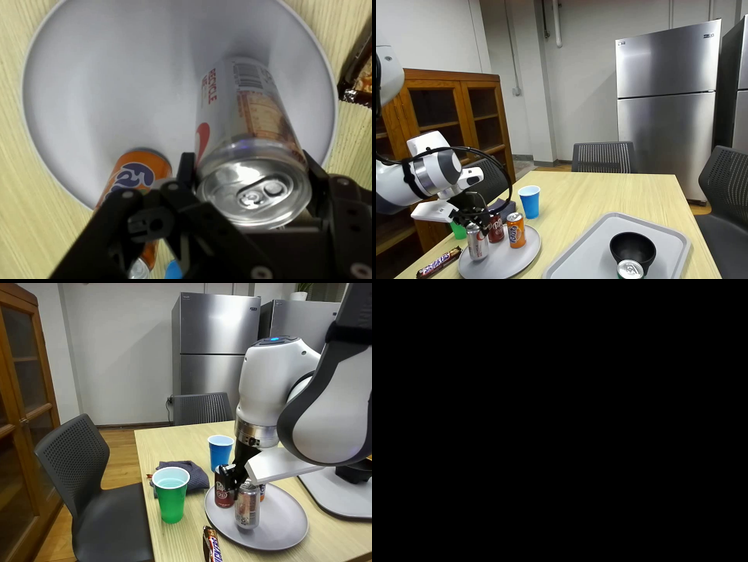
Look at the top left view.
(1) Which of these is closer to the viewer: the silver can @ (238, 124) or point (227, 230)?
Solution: Point (227, 230) is nearer the lens.
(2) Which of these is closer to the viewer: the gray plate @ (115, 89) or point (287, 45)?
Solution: Point (287, 45) is nearer the lens.
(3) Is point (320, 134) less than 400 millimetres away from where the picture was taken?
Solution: Yes.
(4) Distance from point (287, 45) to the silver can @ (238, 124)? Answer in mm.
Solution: 100 millimetres or so.
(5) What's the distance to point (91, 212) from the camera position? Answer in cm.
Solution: The depth is 33.2 centimetres.
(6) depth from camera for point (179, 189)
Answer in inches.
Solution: Roughly 4.6 inches from the viewpoint.
